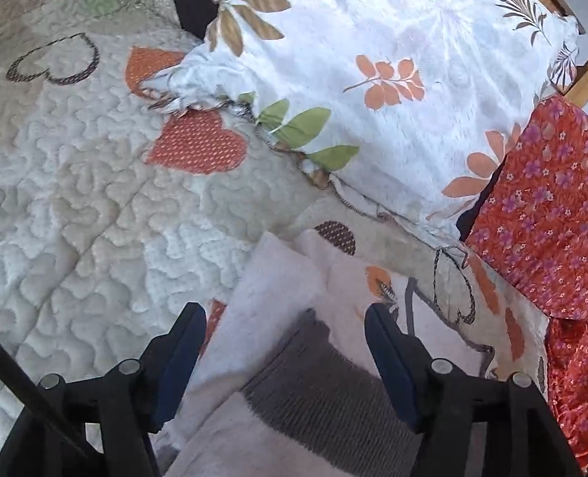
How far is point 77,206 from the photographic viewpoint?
6.31 inches

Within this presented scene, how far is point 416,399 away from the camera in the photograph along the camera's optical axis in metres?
0.065

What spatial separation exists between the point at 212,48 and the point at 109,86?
0.377 feet

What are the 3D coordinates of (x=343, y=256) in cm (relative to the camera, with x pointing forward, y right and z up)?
(26.0, 4.4, -1.7)

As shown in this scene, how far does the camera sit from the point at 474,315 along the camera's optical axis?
33.1cm

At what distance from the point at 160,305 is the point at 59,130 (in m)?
0.168

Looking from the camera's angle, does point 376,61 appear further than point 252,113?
No

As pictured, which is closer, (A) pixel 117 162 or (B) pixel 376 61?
(A) pixel 117 162

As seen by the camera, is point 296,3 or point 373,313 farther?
point 296,3

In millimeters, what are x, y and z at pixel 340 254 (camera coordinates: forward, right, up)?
(259, 41, -14)

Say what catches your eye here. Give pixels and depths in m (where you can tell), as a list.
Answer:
- small pale pink garment [281,464]
- quilted bedspread [41,196]: 0.145 m
- grey ribbed band [328,393]
- white floral pillow [385,68]: 0.245 m
- red flowered cloth [572,215]

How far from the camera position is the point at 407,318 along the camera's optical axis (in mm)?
266

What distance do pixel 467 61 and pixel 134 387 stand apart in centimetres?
35.4

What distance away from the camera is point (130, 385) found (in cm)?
6.3

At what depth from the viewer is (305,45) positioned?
24.2 centimetres

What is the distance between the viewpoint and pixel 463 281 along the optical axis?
35.3cm

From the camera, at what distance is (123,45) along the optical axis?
24.8cm

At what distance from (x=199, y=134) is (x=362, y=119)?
0.514ft
